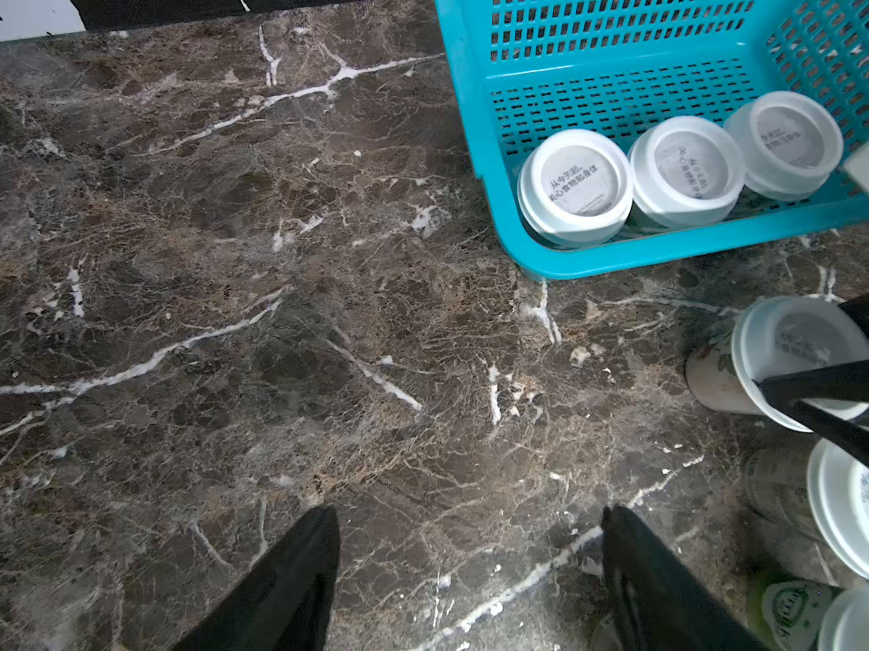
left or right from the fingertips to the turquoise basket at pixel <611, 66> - right
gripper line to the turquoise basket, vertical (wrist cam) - up by 13.0 centimeters
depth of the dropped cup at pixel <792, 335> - 20.0 centimeters
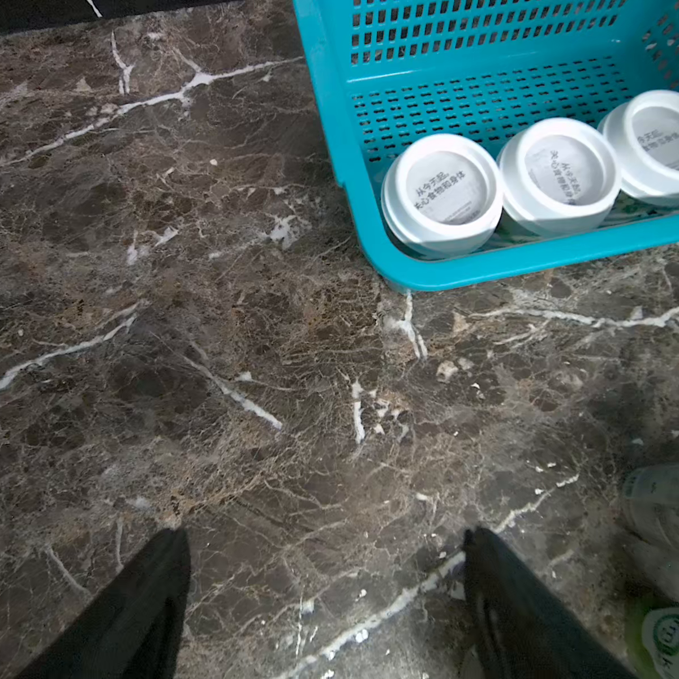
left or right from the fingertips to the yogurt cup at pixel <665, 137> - right
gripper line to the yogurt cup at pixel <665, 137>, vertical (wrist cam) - up by 8.0 centimeters
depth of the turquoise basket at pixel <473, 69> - 34.8 centimeters
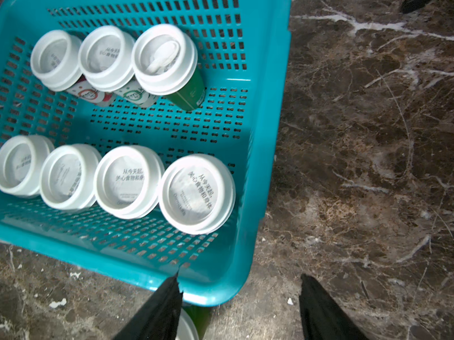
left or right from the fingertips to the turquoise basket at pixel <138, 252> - left
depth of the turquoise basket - 16.4 centimeters
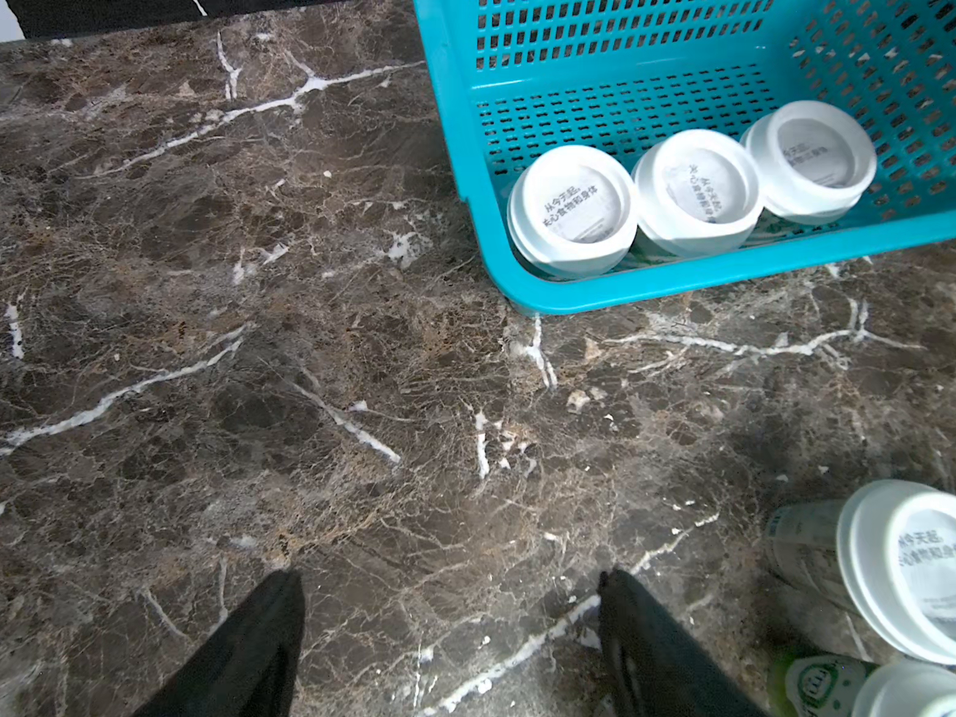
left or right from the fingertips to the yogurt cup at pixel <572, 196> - right
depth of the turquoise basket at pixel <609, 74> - 34.9 centimeters
